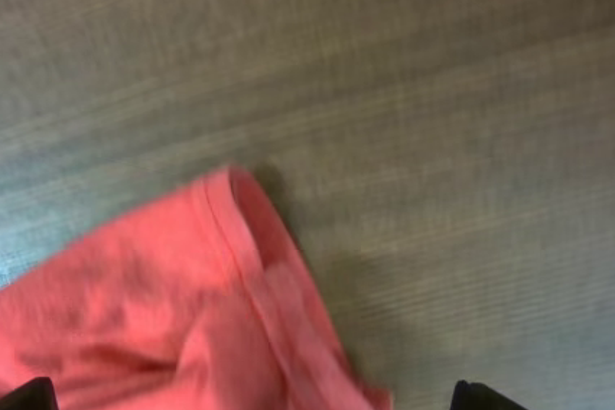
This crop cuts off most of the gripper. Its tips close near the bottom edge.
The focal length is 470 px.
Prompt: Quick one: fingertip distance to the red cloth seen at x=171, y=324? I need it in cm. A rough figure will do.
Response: 8

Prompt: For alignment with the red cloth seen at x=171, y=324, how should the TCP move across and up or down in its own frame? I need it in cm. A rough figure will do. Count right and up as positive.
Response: (-3, -3)

